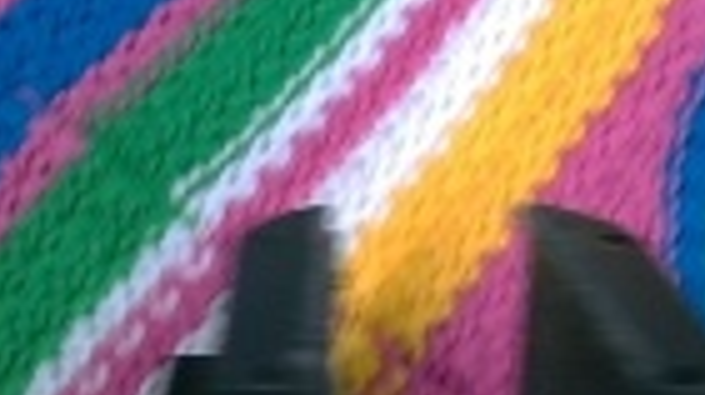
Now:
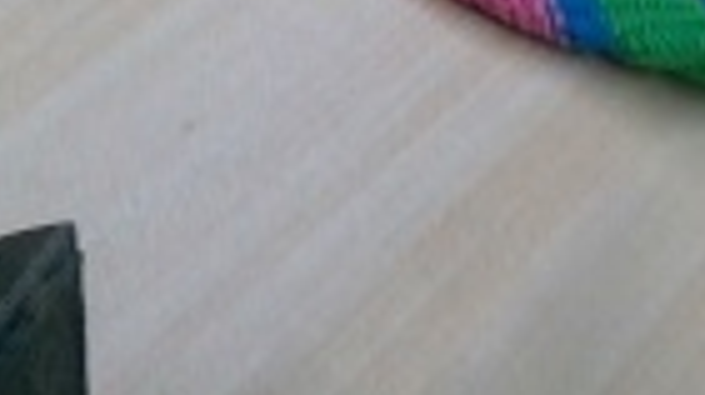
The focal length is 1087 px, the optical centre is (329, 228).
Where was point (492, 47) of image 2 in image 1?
hidden
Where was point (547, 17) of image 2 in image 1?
hidden
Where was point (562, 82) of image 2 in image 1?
hidden
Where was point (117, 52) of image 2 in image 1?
out of view
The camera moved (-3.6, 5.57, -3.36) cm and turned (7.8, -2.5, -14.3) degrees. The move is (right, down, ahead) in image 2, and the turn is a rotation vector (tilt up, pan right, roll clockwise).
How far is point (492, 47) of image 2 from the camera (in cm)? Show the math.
Match in image 1: hidden, so can't triangulate
Estimated depth ≈ 16.3 cm
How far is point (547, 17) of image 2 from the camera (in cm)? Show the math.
Match in image 1: hidden, so can't triangulate
Estimated depth ≈ 15.9 cm
